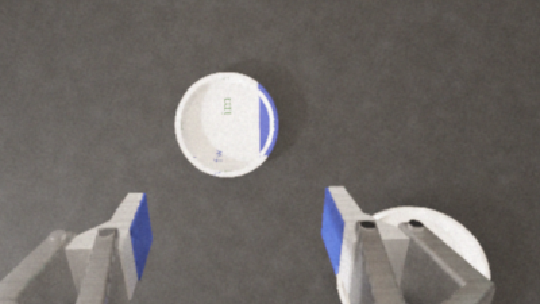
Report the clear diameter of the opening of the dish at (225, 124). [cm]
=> 6.4
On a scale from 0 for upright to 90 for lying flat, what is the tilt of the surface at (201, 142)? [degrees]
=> 90
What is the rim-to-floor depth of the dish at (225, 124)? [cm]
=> 0.9
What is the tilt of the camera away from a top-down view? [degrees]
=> 4
